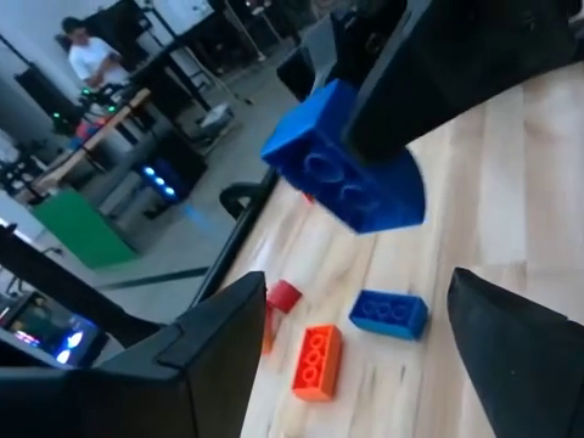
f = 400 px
What would the blue block @ <389, 314> measure tip to tip? Use a full sentence.
The object referred to as the blue block @ <389, 314> is roughly 67 mm long.

is the blue block @ <389, 314> over 60 mm wide
Answer yes or no.
No

how far is the blue block @ <389, 314> from the red block @ <284, 296> in real life
Use a full sentence.
Taking depth into account, the red block @ <284, 296> and the blue block @ <389, 314> are 147 mm apart.

I'm trying to figure out if the red block @ <284, 296> or the blue block @ <389, 314> is closer to the camera. Which? Use a full sentence.
In this photo, of the red block @ <284, 296> and the blue block @ <389, 314>, the one closer to the camera is the blue block.

